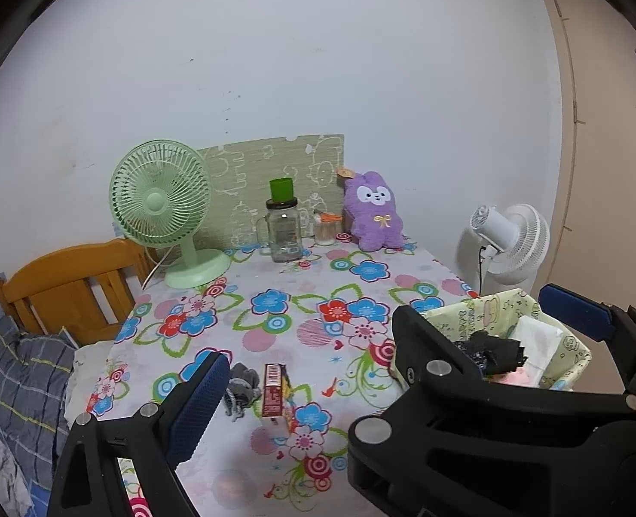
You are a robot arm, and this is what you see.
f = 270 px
the green desk fan at (x=163, y=208) camera range (cm) = 42.4
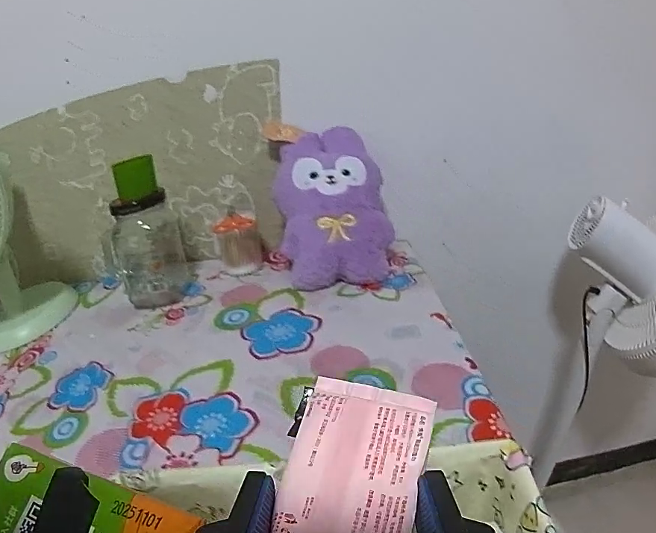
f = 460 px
the pink tissue pack at (x=356, y=530) camera range (cm) = 10.1
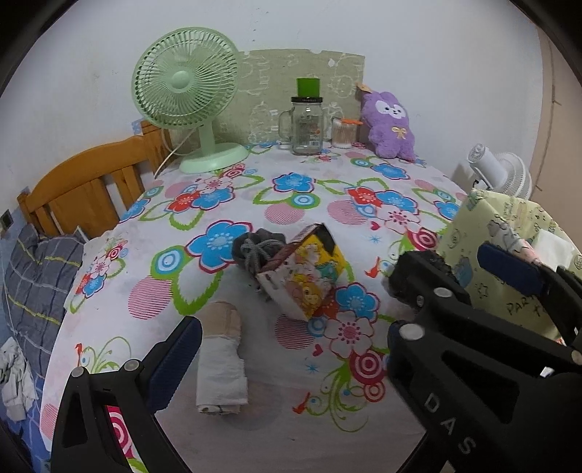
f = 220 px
the spot at (x=290, y=229) camera range (cm) = 27.6
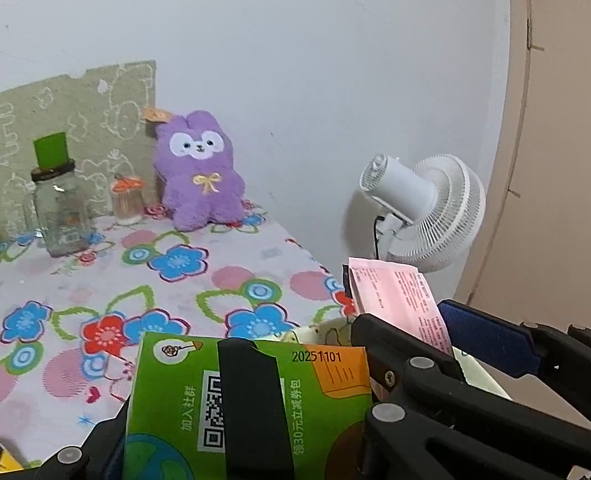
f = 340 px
the green tissue pack at (x=187, y=423) camera range (cm) = 7.5
